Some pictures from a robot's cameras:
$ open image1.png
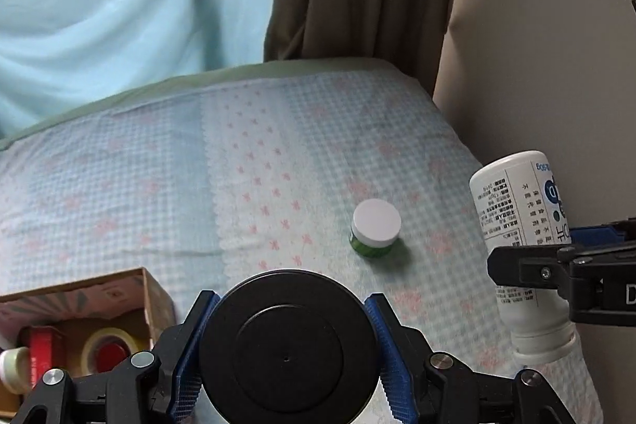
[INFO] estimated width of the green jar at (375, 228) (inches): 3
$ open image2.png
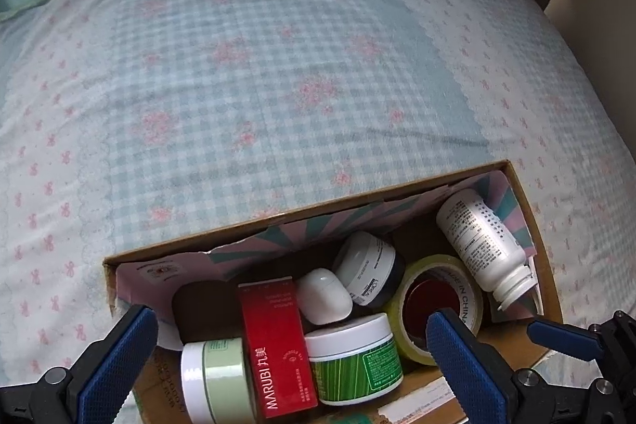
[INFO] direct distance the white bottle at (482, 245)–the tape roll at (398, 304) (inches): 3
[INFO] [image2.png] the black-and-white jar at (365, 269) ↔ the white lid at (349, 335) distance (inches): 2
